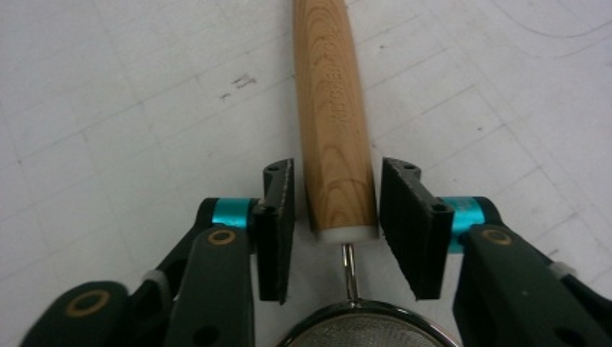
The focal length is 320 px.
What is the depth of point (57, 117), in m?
0.121
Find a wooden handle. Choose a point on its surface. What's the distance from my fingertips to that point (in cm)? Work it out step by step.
Where the fingertips would meet: pixel (330, 191), depth ≈ 11.2 cm
Wooden handle: pixel (338, 177), depth ≈ 9.4 cm
Ahead = object depth - fingertip depth = 9.4 - 11.2 = -1.8 cm
Right of the fingertips ≈ 0.1 cm
Down from the fingertips ≈ -0.5 cm
Straight-line distance = sqrt(ahead^2 + right^2 + down^2) = sqrt((-1.8)^2 + 0.1^2 + (-0.5)^2) = 1.9 cm
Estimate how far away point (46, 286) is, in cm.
10.4
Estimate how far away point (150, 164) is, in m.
0.116
